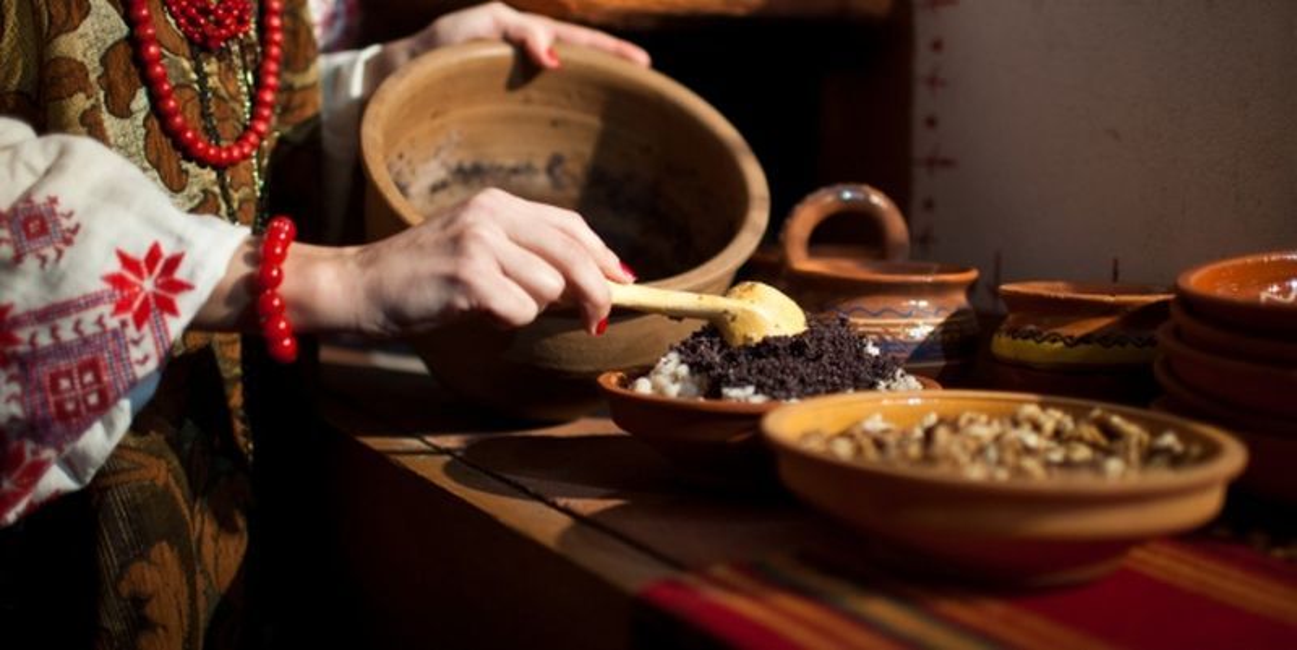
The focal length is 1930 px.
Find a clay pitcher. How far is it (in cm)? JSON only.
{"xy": [881, 286], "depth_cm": 113.2}
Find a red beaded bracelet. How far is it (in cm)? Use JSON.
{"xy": [271, 290], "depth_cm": 93.8}
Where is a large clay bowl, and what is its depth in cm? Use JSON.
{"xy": [999, 508], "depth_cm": 77.8}
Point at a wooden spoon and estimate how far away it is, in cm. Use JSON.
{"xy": [722, 310], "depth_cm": 103.0}
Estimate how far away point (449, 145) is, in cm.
126.4
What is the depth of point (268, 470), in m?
1.18
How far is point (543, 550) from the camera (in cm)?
90.5
